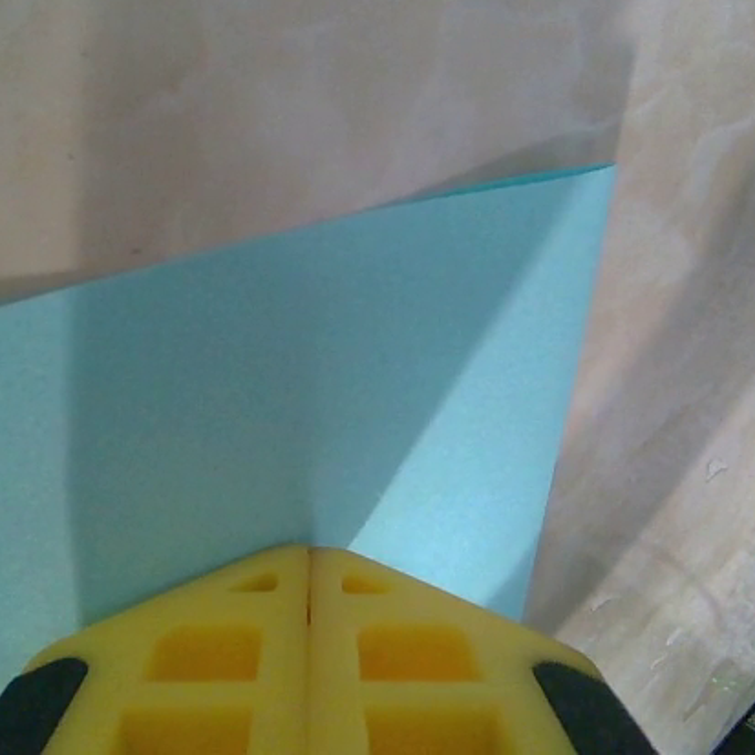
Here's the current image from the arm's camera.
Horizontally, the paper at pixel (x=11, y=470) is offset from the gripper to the left.
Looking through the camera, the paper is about 0.063 m away.
